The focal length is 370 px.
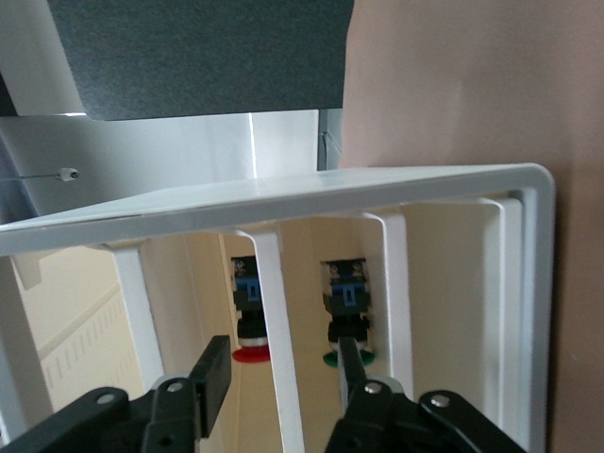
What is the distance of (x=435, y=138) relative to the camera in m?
0.32

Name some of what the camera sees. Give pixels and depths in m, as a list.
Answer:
- cabinet [377, 184]: 0.177 m
- green-capped button [348, 316]: 0.268 m

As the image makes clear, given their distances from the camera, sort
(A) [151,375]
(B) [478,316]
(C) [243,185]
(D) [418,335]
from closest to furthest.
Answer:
1. (A) [151,375]
2. (B) [478,316]
3. (D) [418,335]
4. (C) [243,185]

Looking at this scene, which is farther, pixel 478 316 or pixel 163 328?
pixel 478 316

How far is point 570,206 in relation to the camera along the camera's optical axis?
0.19 m

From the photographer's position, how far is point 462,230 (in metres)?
0.24

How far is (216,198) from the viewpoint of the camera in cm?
19.4

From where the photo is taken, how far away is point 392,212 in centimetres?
18.8

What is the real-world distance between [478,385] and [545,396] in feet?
0.14

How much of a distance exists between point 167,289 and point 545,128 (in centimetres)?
23.1

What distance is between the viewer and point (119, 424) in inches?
4.11

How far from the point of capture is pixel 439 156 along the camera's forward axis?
32.1cm

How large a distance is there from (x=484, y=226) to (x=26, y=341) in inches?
10.14

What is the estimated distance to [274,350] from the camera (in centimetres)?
19.3

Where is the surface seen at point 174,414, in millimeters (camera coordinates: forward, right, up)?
(97, -35, -49)

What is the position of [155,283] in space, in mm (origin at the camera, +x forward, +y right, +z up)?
(188, -77, -27)

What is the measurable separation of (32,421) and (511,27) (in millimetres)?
345

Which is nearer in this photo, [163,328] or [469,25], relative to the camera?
[163,328]
